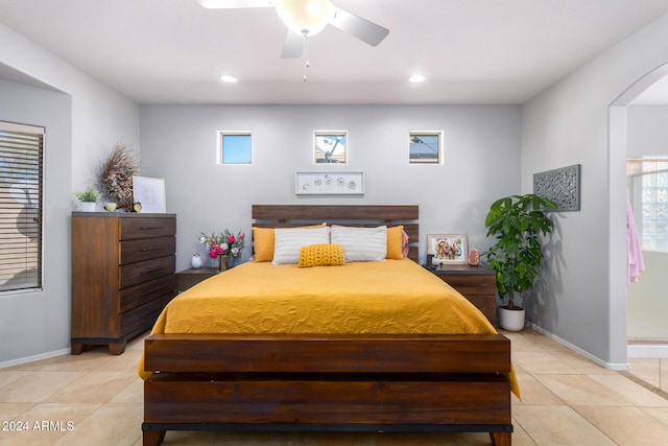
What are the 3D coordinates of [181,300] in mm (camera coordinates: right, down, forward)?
(-859, 434, 1837)

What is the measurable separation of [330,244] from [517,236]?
7.51 feet

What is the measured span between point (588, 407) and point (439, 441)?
1.09 metres

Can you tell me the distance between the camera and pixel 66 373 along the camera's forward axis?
2.57 meters

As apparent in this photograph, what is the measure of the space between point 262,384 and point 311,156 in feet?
9.24

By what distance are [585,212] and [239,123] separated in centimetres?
371

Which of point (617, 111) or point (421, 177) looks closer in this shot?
point (617, 111)

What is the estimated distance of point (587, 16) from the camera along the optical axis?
2.19m

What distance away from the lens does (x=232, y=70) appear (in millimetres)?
3027

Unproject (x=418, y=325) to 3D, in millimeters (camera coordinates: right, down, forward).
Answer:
(458, 558, 1783)

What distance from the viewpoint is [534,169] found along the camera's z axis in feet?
12.1

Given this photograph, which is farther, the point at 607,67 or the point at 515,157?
the point at 515,157

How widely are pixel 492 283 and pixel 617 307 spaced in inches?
40.2

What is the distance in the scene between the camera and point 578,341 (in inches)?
117

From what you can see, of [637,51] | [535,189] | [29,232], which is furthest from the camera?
[535,189]

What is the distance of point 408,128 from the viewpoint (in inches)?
156

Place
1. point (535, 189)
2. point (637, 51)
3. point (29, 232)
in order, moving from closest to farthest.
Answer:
1. point (637, 51)
2. point (29, 232)
3. point (535, 189)

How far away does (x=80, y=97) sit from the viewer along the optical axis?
121 inches

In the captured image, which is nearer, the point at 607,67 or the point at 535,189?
the point at 607,67

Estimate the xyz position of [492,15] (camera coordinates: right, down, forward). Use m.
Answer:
(1.06, -1.39, 2.19)

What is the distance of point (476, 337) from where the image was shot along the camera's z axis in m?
1.72

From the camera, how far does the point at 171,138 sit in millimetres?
3963

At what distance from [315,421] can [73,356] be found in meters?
2.53
